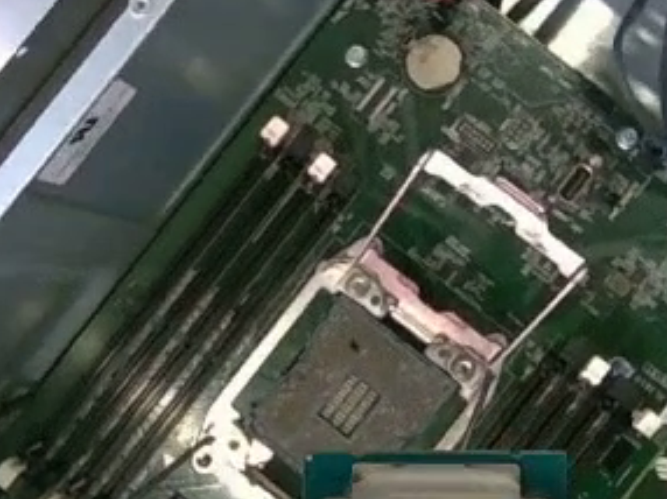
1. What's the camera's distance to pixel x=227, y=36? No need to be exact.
Looks like 26 cm.
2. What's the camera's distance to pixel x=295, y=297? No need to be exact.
Looks like 33 cm.
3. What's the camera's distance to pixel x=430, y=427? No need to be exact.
Looks like 32 cm.
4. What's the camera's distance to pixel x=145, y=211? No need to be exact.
Looks like 31 cm.
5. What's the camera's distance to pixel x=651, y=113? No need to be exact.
Looks like 33 cm.
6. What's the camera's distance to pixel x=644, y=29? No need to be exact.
Looks like 34 cm.
